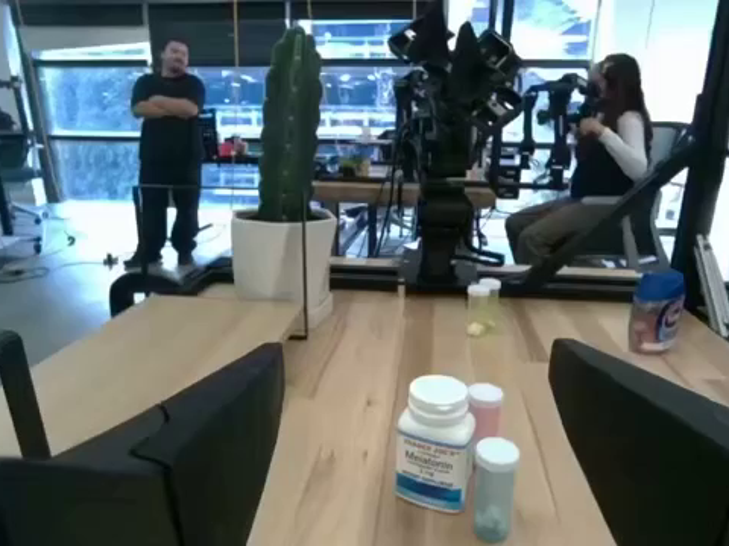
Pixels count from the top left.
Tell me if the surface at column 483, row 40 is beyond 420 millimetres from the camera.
yes
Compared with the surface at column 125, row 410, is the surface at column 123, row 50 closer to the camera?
no
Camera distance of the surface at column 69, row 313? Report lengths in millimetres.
2909 millimetres
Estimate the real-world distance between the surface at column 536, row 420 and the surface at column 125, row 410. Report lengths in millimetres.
344 millimetres
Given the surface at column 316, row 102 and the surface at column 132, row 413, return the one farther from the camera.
the surface at column 316, row 102
